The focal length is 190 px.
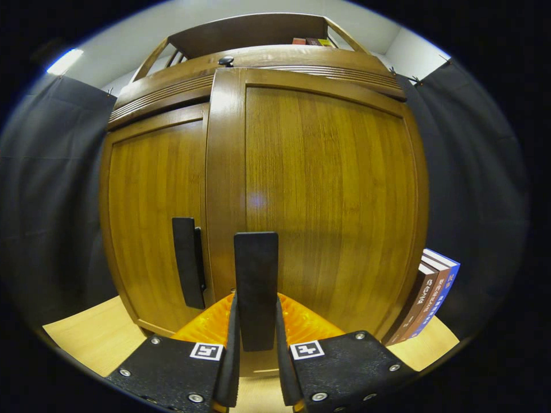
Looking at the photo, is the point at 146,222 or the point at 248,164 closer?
the point at 248,164

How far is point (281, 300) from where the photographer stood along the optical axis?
0.12 metres

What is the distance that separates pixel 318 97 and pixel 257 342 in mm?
273

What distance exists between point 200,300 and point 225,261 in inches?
4.38

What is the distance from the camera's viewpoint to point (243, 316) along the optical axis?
110 mm

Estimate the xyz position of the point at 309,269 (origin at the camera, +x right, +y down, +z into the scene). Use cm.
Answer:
(3.6, 7.0, 17.2)

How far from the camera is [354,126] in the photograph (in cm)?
17.4

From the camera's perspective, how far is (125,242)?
0.780ft

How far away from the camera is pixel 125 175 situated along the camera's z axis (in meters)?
0.23

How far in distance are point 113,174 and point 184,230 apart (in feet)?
0.71

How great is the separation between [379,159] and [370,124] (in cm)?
4.8

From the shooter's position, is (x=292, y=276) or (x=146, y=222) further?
(x=146, y=222)

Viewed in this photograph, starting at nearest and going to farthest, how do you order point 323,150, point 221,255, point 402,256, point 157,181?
point 221,255, point 323,150, point 402,256, point 157,181

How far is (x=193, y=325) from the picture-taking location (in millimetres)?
77

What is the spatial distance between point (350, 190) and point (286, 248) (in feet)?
0.30

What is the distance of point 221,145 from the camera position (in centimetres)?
14.3

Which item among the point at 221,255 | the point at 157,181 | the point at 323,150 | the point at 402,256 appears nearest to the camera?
the point at 221,255

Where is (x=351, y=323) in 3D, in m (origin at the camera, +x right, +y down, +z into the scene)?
(0.115, 0.184, 0.193)

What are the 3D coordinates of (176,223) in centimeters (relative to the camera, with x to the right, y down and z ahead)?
(-10.9, 2.1, 18.2)

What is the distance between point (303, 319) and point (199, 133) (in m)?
0.26

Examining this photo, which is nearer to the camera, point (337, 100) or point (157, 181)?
point (337, 100)

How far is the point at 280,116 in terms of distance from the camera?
15.8cm

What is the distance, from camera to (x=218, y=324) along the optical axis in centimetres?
8.3
